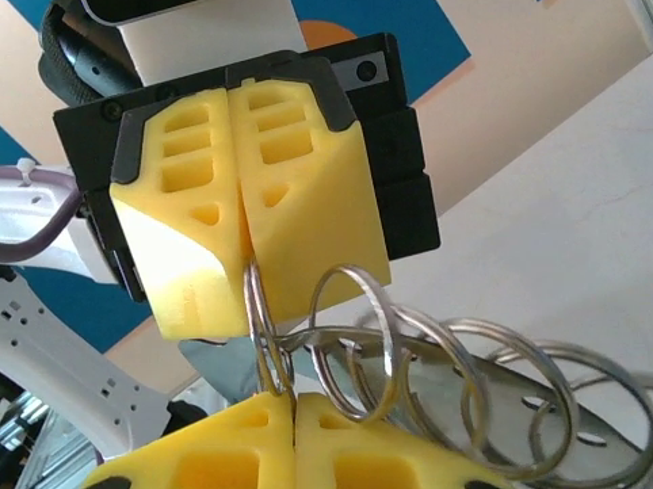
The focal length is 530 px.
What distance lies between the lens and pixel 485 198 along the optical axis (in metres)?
0.703

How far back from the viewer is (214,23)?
0.478ft

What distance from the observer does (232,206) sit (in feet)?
0.294

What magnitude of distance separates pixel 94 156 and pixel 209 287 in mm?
82

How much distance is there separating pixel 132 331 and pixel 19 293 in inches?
15.66

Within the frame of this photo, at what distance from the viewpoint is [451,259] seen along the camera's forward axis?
0.652 m

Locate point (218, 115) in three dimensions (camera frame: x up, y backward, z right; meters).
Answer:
(0.028, -0.115, -0.024)

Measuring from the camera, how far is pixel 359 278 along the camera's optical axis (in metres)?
0.093

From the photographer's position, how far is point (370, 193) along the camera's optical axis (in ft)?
0.334

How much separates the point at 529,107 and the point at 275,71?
72.0cm

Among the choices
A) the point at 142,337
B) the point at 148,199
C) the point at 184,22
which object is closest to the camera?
the point at 148,199

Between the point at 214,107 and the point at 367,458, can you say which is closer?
the point at 367,458

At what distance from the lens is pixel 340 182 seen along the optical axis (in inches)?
3.74

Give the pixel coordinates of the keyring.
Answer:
(455,378)

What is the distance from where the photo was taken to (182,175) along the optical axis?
102mm

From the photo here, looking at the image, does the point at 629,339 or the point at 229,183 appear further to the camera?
the point at 629,339

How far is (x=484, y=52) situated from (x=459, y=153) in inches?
5.54

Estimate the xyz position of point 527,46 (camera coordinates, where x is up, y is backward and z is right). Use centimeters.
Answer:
(27.0, -73.5, 27.3)
